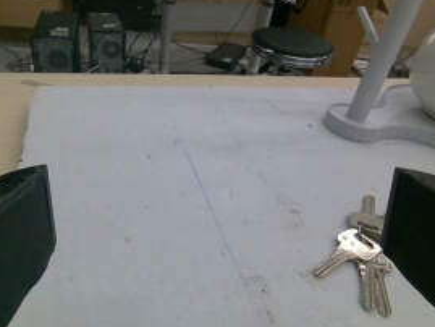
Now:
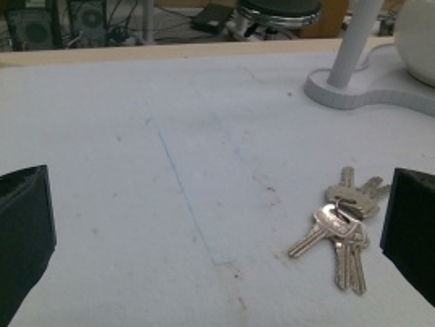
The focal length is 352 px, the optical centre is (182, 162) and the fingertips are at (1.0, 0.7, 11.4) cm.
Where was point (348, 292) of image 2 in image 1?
[373, 313]
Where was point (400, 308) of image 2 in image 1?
out of view
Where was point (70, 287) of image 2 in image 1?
[104, 290]
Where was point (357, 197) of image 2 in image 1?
[378, 223]
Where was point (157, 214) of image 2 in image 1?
[186, 228]
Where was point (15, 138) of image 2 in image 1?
[51, 150]
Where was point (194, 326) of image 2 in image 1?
out of view
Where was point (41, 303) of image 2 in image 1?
[78, 305]
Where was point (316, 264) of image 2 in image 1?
[341, 285]
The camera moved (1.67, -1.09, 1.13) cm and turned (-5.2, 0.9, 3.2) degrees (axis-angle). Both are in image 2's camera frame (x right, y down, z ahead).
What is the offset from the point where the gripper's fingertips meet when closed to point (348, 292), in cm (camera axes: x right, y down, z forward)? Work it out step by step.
Match in image 1: (373, 313)
Lens distortion: small
Corrected for the turn = (373, 313) rotated by (5.2, -0.9, -3.2) degrees = (367, 265)
Shift in y = 265 - 292 = -27 px
Pixels from centre = 265 - 162 = 103 px
Depth = (focal length * move down - pixels from centre * move ahead) / shift = (352 * (-1.09) - 103 * 1.13) / (-27) = (-383.68 - 116.39) / (-27) = -500.07 / (-27) = 18.5 cm
Right of the camera = (x - centre x) * depth / focal length = (348 - 182) * 18.5 / 352 = 8.7 cm
Down from the camera = (y - centre y) * depth / focal length = (292 - 162) * 18.5 / 352 = 6.8 cm
Offset = (right, down, depth) - fingertips = (8.7, 6.8, 18.5) - (1.0, 0.7, 11.4) = (7.7, 6.1, 7.1) cm
Would the fingertips close on that exact spot? no
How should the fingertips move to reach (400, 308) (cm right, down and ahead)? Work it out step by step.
Match in image 1: out of view, so can't triangulate
Depth ~ 18.4 cm
Right of the camera = (x - centre x) * depth / focal length = (400 - 182) * 18.4 / 352 = 11.4 cm
Down from the camera = (y - centre y) * depth / focal length = (308 - 162) * 18.4 / 352 = 7.6 cm
Offset = (right, down, depth) - fingertips = (11.4, 7.6, 18.4) - (1.0, 0.7, 11.4) = (10.4, 6.9, 7.0) cm
Would the fingertips close on that exact spot? no
